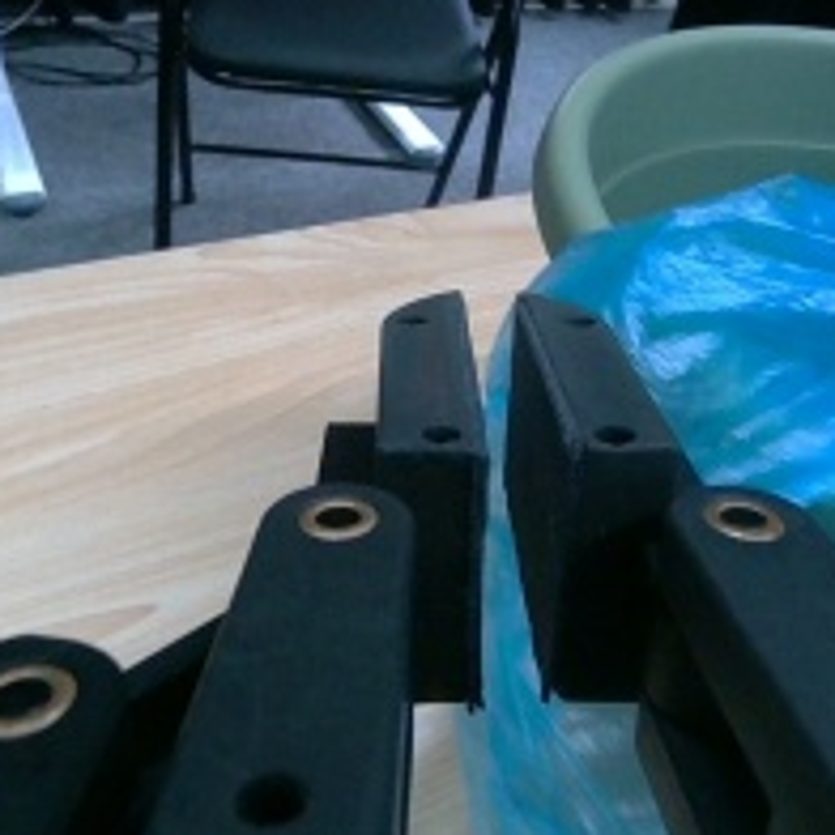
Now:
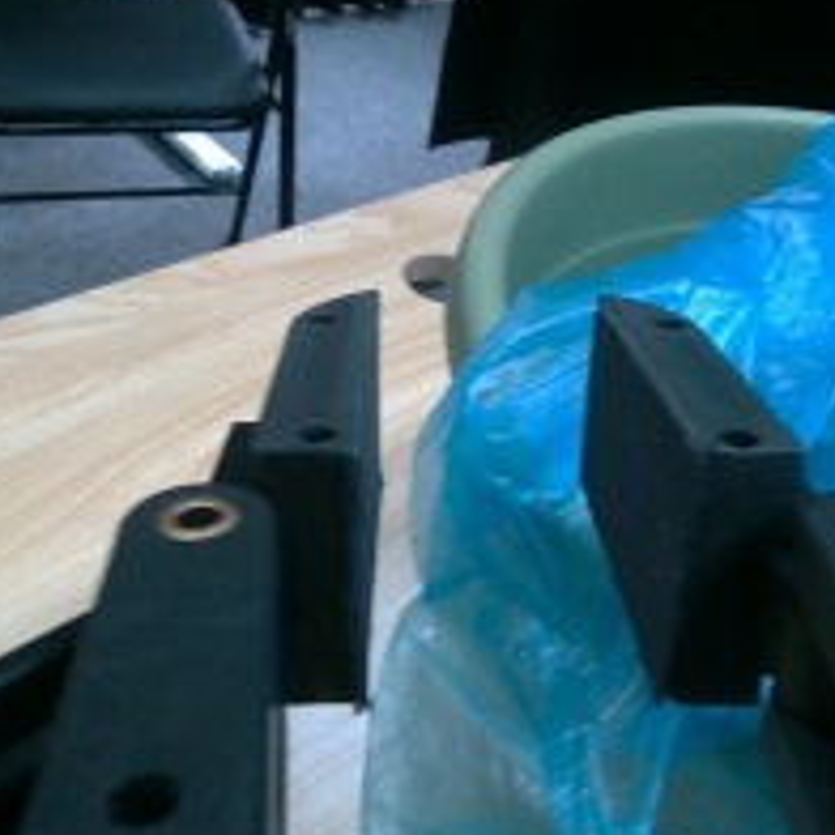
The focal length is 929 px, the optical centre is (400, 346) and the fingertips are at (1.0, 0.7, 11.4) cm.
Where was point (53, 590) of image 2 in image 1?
[252, 483]
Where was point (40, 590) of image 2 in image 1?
[241, 481]
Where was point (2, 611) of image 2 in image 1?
[205, 493]
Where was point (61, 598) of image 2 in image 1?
[257, 492]
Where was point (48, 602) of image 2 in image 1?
[249, 493]
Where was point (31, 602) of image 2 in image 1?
[233, 491]
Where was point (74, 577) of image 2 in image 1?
[271, 477]
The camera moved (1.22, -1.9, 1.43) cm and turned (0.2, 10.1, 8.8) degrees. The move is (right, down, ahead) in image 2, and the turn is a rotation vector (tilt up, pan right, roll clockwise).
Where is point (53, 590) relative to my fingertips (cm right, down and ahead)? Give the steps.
In image 1: (252, 483)
Lens distortion: small
Without the rotation = (252, 483) rotated by (-0.2, -10.1, -8.8) degrees = (102, 527)
Shift in y = 527 − 590 = -63 px
Pixels from centre = 527 − 346 = 181 px
Depth = (focal length × move down − pixels from centre × move ahead) / shift = (929 × (-1.9) − 181 × 1.43) / (-63) = (-1765.1 − 258.83) / (-63) = -2023.93 / (-63) = 32.1 cm
Right of the camera = (x − centre x) × depth / focal length = (53 − 400) × 32.1 / 929 = -12.0 cm
Down from the camera = (y − centre y) × depth / focal length = (590 − 346) × 32.1 / 929 = 8.4 cm
From the fingertips = (right, down, depth) − fingertips = (-12.0, 8.4, 32.1) − (1.0, 0.7, 11.4) = (-13.0, 7.7, 20.7) cm
Between the fingers? no
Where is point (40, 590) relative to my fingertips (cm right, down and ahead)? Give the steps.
In image 1: (241, 481)
Lens distortion: small
Without the rotation = (241, 481) rotated by (-0.2, -10.1, -8.8) degrees = (90, 527)
Shift in y = 527 − 590 = -63 px
Pixels from centre = 527 − 346 = 181 px
Depth = (focal length × move down − pixels from centre × move ahead) / shift = (929 × (-1.9) − 181 × 1.43) / (-63) = (-1765.1 − 258.83) / (-63) = -2023.93 / (-63) = 32.1 cm
Right of the camera = (x − centre x) × depth / focal length = (40 − 400) × 32.1 / 929 = -12.4 cm
Down from the camera = (y − centre y) × depth / focal length = (590 − 346) × 32.1 / 929 = 8.4 cm
From the fingertips = (right, down, depth) − fingertips = (-12.4, 8.4, 32.1) − (1.0, 0.7, 11.4) = (-13.4, 7.7, 20.7) cm
Between the fingers? no
